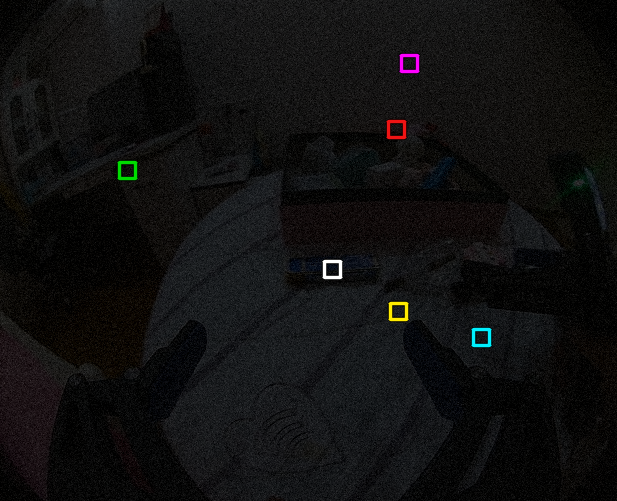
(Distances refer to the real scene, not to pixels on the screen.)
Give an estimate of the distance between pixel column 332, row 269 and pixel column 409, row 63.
Roughly 1442 millimetres in a straight line.

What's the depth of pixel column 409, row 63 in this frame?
Its depth is about 922 millimetres.

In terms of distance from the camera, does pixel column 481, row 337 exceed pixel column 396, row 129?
No.

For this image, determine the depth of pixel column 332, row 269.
192 millimetres from the camera.

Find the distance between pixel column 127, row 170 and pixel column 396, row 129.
It's about 1452 millimetres.

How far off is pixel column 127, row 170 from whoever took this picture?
It's 800 millimetres away.

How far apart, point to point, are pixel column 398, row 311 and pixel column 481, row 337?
Roughly 76 millimetres in a straight line.

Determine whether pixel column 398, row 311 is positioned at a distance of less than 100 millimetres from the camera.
No.

